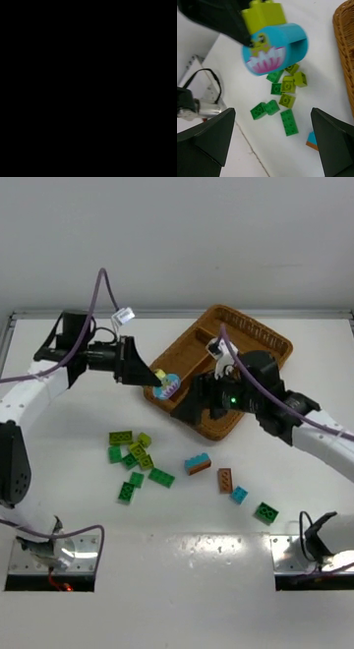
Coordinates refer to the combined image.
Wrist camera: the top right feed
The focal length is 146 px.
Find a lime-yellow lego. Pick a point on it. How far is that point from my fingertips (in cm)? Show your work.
Where the fingertips would meet: pixel (272, 111), depth ≈ 14.9 cm
Lime-yellow lego: pixel (263, 15), depth ≈ 12.3 cm
Ahead = object depth - fingertip depth = 12.3 - 14.9 = -2.6 cm
Right of the fingertips ≈ -0.7 cm
Down from the fingertips ≈ -8.5 cm
Distance = √(ahead² + right² + down²) = √((-2.6)² + (-0.7)² + (-8.5)²) = 8.9 cm
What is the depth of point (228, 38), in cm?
57.8
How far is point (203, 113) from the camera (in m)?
0.469
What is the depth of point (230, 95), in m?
0.514
